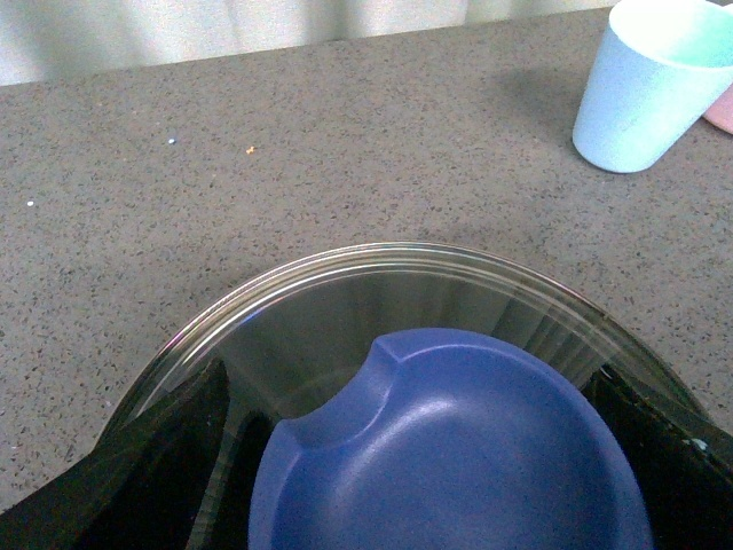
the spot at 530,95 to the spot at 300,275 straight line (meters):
0.286
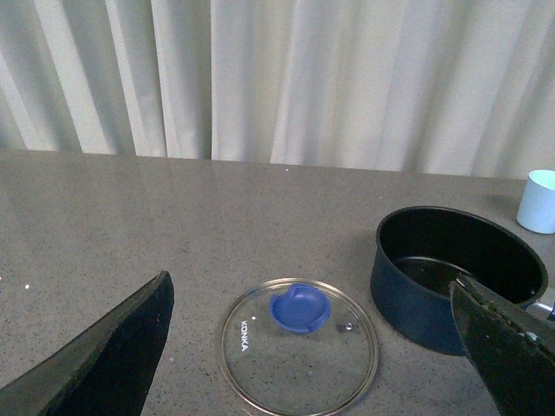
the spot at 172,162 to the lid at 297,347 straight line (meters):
0.533
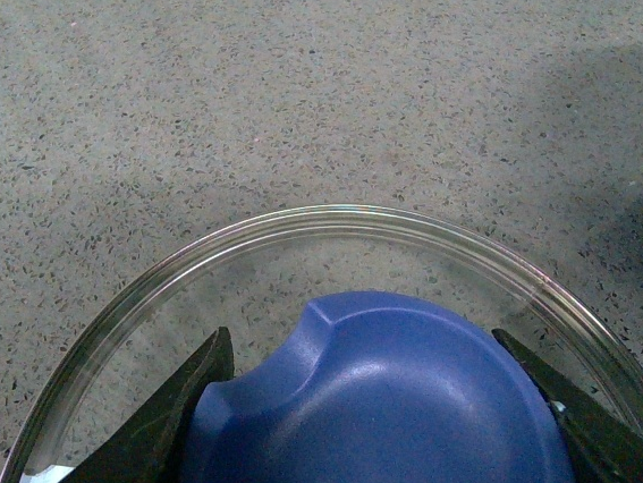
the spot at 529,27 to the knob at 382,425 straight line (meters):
0.247
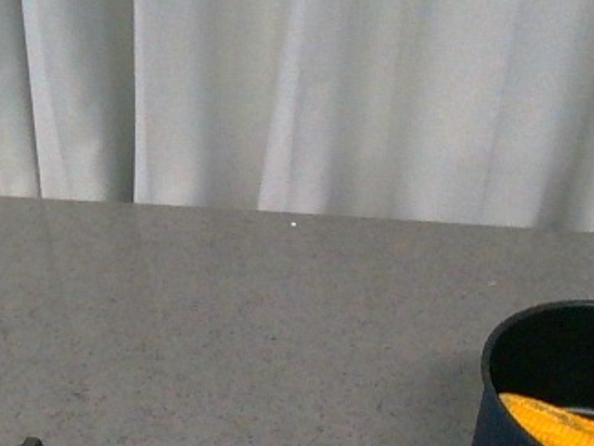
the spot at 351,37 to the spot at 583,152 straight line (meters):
0.250
